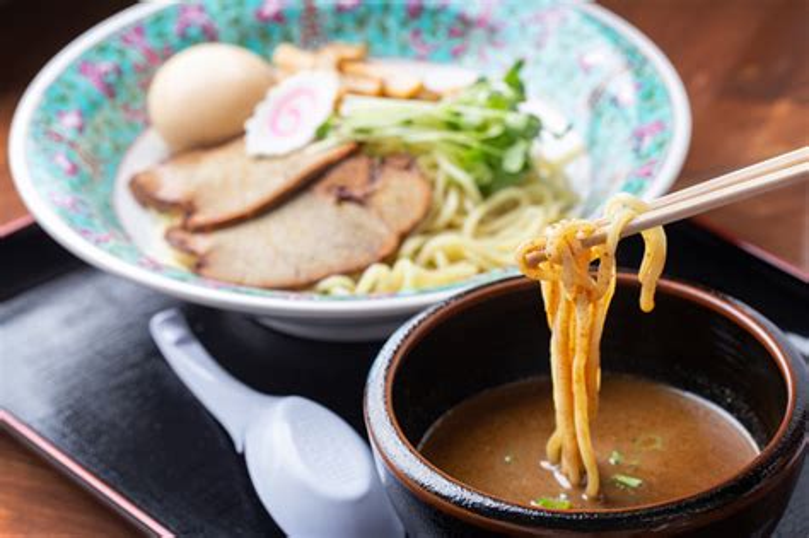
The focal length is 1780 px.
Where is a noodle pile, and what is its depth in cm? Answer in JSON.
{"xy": [582, 321], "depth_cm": 49.4}
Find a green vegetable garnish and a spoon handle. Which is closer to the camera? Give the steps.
Green vegetable garnish: pixel (451, 130), depth ≈ 74.1 cm
Spoon handle: pixel (207, 376), depth ≈ 60.2 cm
Compare the depths: 60.2 < 74.1
Closer to the camera: spoon handle
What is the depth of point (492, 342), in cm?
54.4
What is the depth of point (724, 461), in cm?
51.3
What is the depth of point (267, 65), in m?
0.809
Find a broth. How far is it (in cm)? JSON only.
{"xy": [622, 434], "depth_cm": 52.3}
